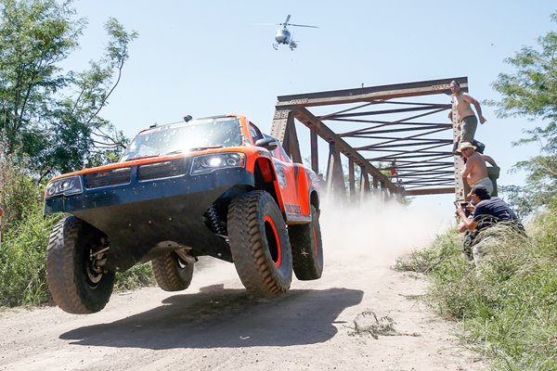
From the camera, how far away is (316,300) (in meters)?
6.03

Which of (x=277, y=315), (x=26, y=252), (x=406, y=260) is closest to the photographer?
(x=277, y=315)

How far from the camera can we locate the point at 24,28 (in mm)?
14180

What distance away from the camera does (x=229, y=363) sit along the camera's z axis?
136 inches

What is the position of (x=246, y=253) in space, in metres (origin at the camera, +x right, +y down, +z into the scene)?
(-0.27, 0.58, 4.31)

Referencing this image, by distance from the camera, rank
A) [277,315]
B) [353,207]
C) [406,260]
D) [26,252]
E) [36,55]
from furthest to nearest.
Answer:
[353,207], [36,55], [406,260], [26,252], [277,315]

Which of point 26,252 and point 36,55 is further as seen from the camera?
point 36,55

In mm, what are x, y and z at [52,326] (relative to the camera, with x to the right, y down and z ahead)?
(-2359, 1477, 5316)

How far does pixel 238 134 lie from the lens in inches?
230

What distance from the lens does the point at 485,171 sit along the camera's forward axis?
7742 millimetres

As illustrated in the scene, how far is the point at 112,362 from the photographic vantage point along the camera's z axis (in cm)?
362

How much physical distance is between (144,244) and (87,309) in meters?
0.81

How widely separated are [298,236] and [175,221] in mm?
2422

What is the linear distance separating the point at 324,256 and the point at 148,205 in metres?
6.99

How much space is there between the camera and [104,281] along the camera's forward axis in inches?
211

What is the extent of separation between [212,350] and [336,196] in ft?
38.4

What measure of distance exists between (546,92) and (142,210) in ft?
74.9

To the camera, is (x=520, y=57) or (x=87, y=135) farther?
(x=520, y=57)

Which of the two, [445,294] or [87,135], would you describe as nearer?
[445,294]

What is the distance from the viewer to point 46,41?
1453 cm

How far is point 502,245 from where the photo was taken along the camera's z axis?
506 centimetres

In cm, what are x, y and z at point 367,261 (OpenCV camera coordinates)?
(172, 147, 990)

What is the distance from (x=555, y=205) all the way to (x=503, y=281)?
1913 millimetres
